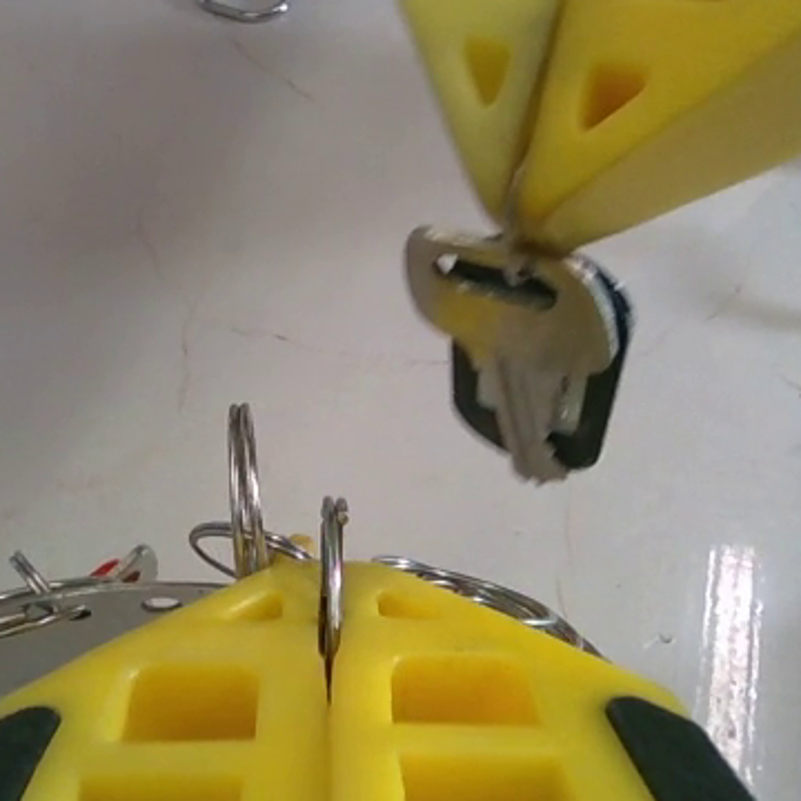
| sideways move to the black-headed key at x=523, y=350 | right 2 cm |
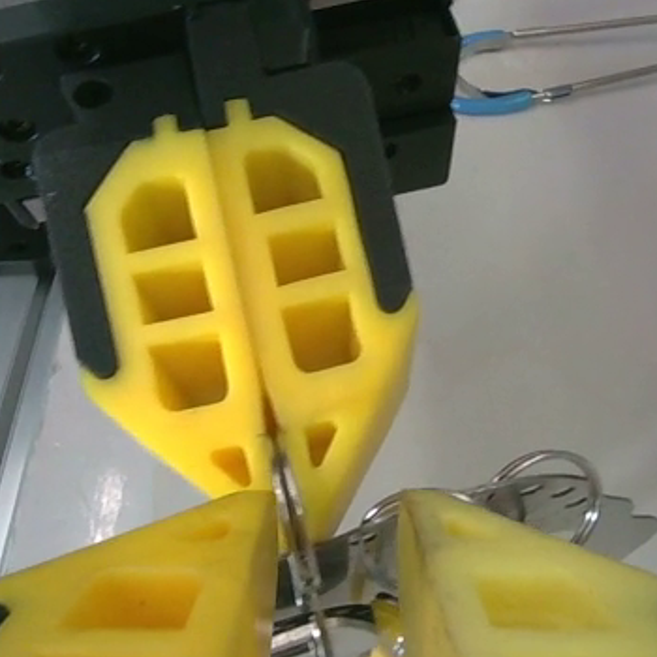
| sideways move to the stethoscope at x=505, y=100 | right 9 cm |
